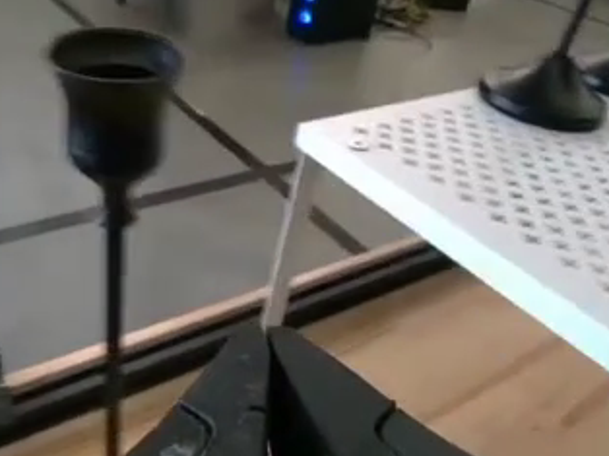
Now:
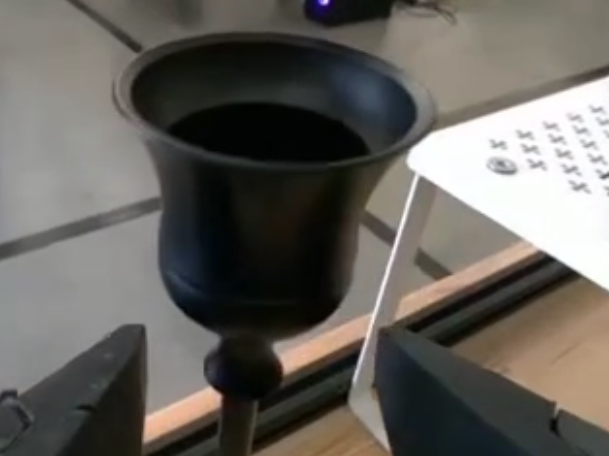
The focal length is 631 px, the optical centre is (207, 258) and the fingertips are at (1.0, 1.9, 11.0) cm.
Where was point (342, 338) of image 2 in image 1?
[241, 299]
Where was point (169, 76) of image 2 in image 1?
[77, 45]
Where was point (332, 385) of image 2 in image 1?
[228, 333]
